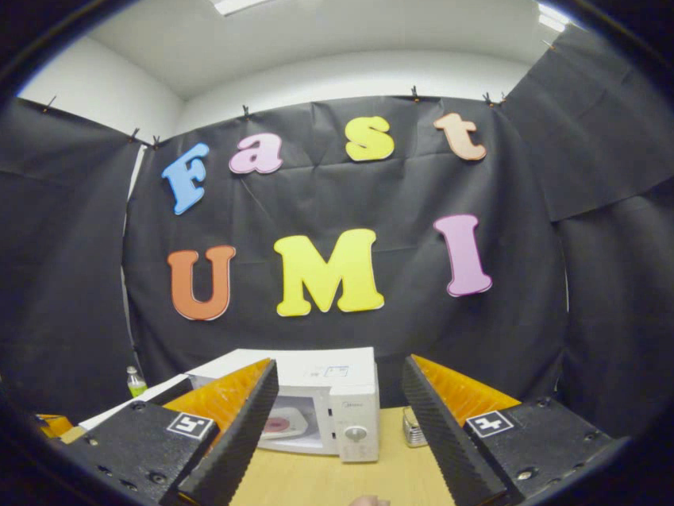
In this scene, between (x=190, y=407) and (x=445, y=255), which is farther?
(x=445, y=255)

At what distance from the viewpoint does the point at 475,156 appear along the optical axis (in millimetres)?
853

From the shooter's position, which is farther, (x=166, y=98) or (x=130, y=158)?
(x=166, y=98)

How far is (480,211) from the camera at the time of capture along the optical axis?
2.673 ft

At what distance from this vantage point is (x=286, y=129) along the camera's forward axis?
99.0cm

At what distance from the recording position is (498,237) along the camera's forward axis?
804 mm

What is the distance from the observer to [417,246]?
0.844 metres

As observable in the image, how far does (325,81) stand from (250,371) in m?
1.714

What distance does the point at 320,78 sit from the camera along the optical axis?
4.159 ft

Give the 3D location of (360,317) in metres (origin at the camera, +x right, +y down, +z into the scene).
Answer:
(0.077, 0.241, 0.820)

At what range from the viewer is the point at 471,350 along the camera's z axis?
0.737m

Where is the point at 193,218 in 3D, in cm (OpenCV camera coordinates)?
(-60.3, -17.2, 94.7)

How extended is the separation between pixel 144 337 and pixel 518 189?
64.73 inches

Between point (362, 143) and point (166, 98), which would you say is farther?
point (166, 98)

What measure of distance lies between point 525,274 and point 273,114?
4.299 feet

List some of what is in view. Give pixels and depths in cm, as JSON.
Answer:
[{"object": "microwave oven", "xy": [329, 382], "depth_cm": 43.4}]

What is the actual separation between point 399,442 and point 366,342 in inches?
15.72

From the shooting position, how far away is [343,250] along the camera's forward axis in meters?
0.876
